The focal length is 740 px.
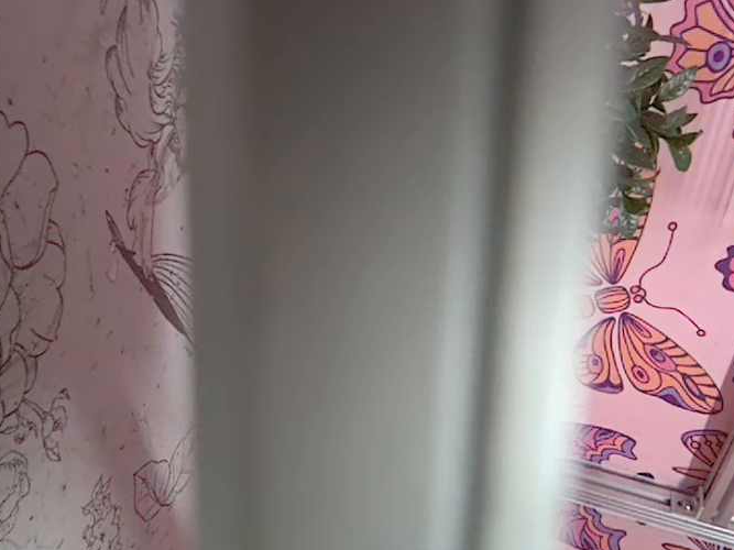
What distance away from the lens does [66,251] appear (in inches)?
9.31

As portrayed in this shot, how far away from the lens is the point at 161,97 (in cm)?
27.5

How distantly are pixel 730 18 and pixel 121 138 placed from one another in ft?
1.59

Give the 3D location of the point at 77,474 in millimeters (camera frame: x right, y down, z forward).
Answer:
(-106, 67, 270)

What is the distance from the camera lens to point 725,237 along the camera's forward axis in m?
0.69

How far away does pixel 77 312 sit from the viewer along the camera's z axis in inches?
9.85

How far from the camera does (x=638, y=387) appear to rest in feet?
2.76

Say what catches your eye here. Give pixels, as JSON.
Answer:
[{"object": "plant", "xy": [648, 112]}]

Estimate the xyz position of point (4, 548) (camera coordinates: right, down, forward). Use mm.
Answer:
(-116, 80, 237)

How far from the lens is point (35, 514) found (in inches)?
9.86

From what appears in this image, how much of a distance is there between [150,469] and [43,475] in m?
0.08

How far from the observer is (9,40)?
192 mm

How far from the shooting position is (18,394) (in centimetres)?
22.8
